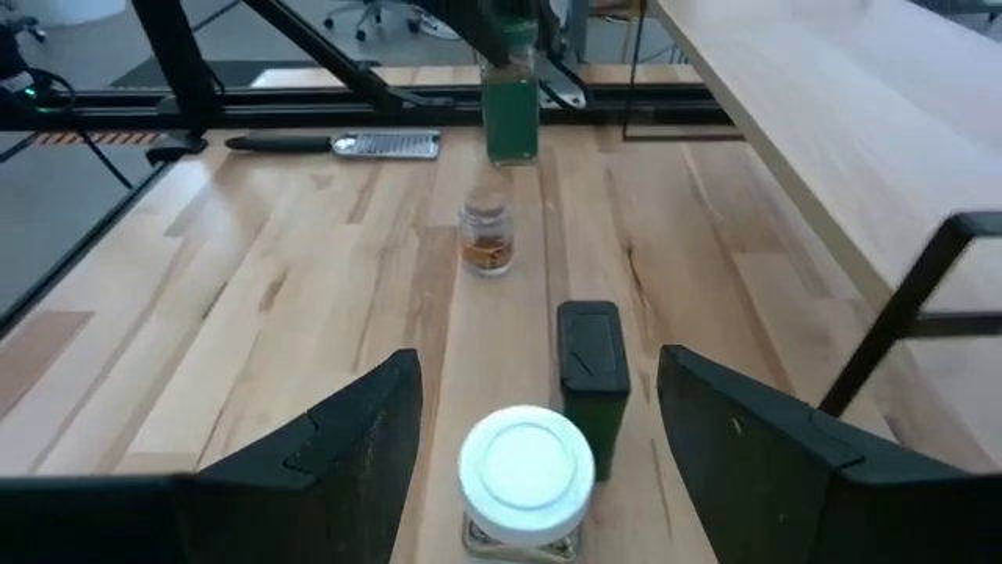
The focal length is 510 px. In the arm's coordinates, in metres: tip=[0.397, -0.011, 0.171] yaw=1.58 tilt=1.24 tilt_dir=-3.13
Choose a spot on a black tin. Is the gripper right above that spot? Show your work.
Black tin: at (592, 365)
Going straight down, the gripper lands at: (534, 521)
Offset right in the picture ≈ 0.031 m
Offset up in the picture ≈ 0.081 m
Picture right, in the arm's axes = (cos(yaw), sin(yaw)) = (cos(1.58), sin(1.58)) = (-0.009, 1.000)
Picture up, in the arm's axes = (-sin(yaw), cos(yaw)) = (-1.000, -0.009)
Move = offset right · picture right + offset up · picture up = 0.031 · (-0.009, 1.000) + 0.081 · (-1.000, -0.009) = (-0.081, 0.030) m
New position = tip + move = (0.397, -0.011) + (-0.081, 0.030) = (0.316, 0.019) m
Distance to move = √((-0.081)² + 0.030²) = 0.086 m
Lined up (within 0.02 m)? 0.086 ≥ 0.02, so no
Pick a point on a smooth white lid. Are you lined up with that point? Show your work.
Smooth white lid: at (526, 459)
Going straight down, the gripper lands at: (534, 521)
Offset right in the picture ≈ -0.001 m
Offset up in the picture ≈ 0.020 m
Picture right, in the arm's axes = (cos(yaw), sin(yaw)) = (cos(1.58), sin(1.58)) = (-0.009, 1.000)
Picture up, in the arm's axes = (-sin(yaw), cos(yaw)) = (-1.000, -0.009)
Move = offset right · picture right + offset up · picture up = -0.001 · (-0.009, 1.000) + 0.020 · (-1.000, -0.009) = (-0.020, -0.001) m
New position = tip + move = (0.397, -0.011) + (-0.020, -0.001) = (0.377, -0.012) m
Distance to move = √((-0.020)² + (-0.001)²) = 0.02002 m
Lined up (within 0.02 m)? 0.02002 ≥ 0.02, so no
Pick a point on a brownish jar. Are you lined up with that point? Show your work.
Brownish jar: at (487, 237)
Going straight down, the gripper lands at: (534, 521)
Offset right in the picture ≈ -0.020 m
Offset up in the picture ≈ 0.236 m
Picture right, in the arm's axes = (cos(yaw), sin(yaw)) = (cos(1.58), sin(1.58)) = (-0.009, 1.000)
Picture up, in the arm's axes = (-sin(yaw), cos(yaw)) = (-1.000, -0.009)
Move = offset right · picture right + offset up · picture up = -0.020 · (-0.009, 1.000) + 0.236 · (-1.000, -0.009) = (-0.236, -0.022) m
New position = tip + move = (0.397, -0.011) + (-0.236, -0.022) = (0.161, -0.033) m
Distance to move = √((-0.236)² + (-0.022)²) = 0.237 m
Lined up (within 0.02 m)? 0.237 ≥ 0.02, so no
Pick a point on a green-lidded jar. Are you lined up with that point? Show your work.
Green-lidded jar: at (512, 108)
Going straight down, the gripper lands at: (534, 521)
Offset right in the picture ≈ -0.001 m
Offset up in the picture ≈ 0.320 m
Picture right, in the arm's axes = (cos(yaw), sin(yaw)) = (cos(1.58), sin(1.58)) = (-0.009, 1.000)
Picture up, in the arm's axes = (-sin(yaw), cos(yaw)) = (-1.000, -0.009)
Move = offset right · picture right + offset up · picture up = -0.001 · (-0.009, 1.000) + 0.320 · (-1.000, -0.009) = (-0.320, -0.004) m
New position = tip + move = (0.397, -0.011) + (-0.320, -0.004) = (0.077, -0.015) m
Distance to move = √((-0.320)² + (-0.004)²) = 0.320 m
Lined up (within 0.02 m)? 0.320 ≥ 0.02, so no
